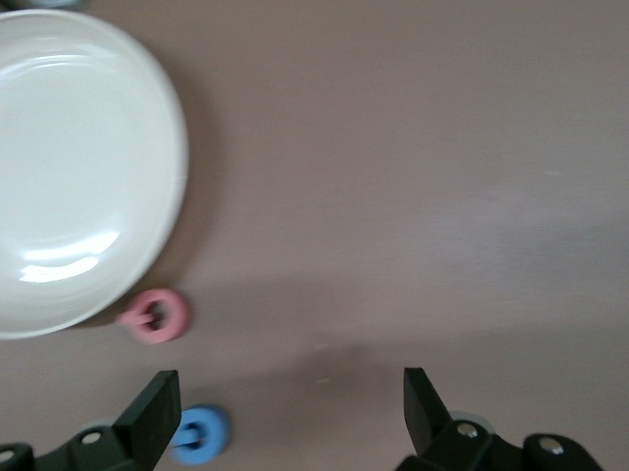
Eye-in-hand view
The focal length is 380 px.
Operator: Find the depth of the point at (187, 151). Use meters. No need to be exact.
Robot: Roughly 0.24 metres.
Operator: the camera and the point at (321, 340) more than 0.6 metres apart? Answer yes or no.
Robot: No.
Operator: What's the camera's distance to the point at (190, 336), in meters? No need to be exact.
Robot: Roughly 0.23 metres.
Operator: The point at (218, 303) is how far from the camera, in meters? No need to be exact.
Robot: Roughly 0.23 metres.
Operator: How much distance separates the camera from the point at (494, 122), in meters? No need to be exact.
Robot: Roughly 0.23 metres.
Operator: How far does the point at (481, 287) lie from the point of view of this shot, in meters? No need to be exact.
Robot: Roughly 0.22 metres.
